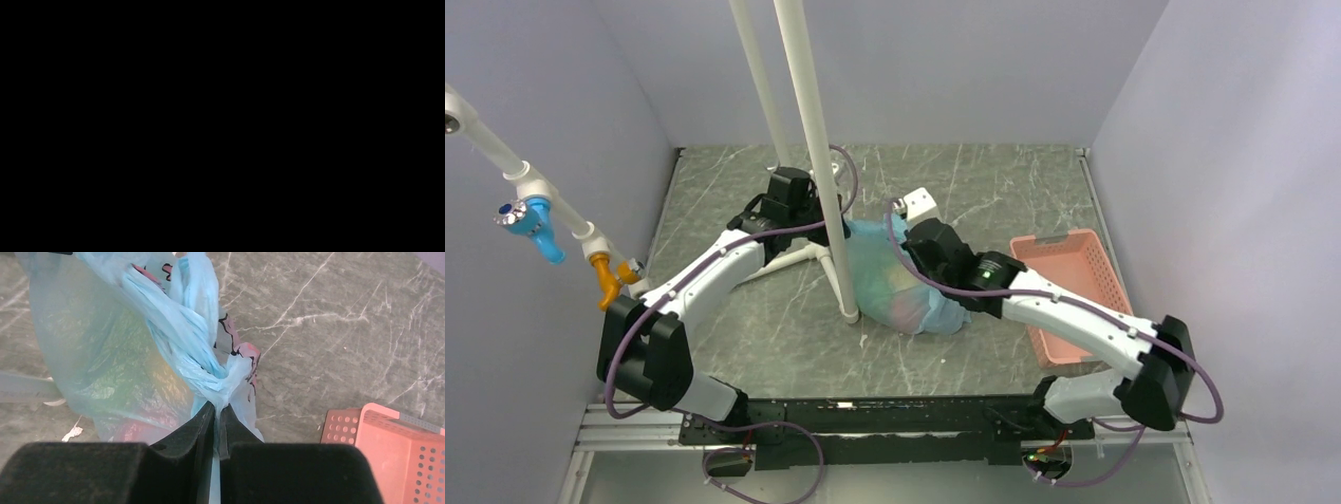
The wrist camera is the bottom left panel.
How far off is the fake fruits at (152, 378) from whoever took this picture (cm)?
22

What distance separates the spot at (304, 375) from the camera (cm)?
39

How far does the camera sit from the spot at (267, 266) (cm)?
39

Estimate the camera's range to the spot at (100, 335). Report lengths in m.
0.21

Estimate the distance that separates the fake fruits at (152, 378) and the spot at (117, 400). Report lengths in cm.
4

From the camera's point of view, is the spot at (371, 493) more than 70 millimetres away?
No

